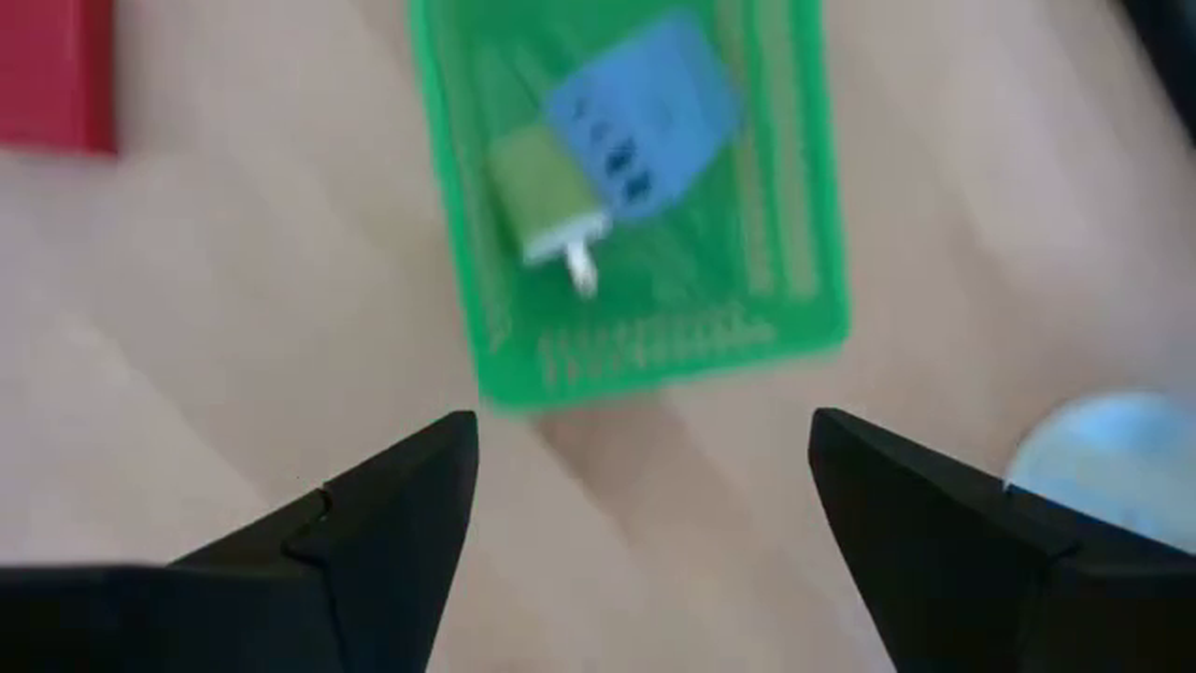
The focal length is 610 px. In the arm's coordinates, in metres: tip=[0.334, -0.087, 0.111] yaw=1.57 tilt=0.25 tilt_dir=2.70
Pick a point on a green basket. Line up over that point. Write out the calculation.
Green basket: at (724, 286)
Spot straight below the gripper: (594, 348)
Gap right in the image ≈ 0.052 m
Gap up in the image ≈ 0.020 m
Image right, in the arm's axes = (cos(yaw), sin(yaw)) = (cos(1.57), sin(1.57)) = (0.001, 1.000)
Image up, in the arm's axes = (-sin(yaw), cos(yaw)) = (-1.000, 0.001)
Move = gap right * image right + gap up * image up = 0.052 * (0.001, 1.000) + 0.020 * (-1.000, 0.001) = (-0.020, 0.052) m
New position = tip + move = (0.334, -0.087) + (-0.020, 0.052) = (0.314, -0.035) m
Length of the move = sqrt((-0.020)^2 + 0.052^2) = 0.056 m
Lined up before the move (within 0.02 m)? 0.056 >= 0.02, so no
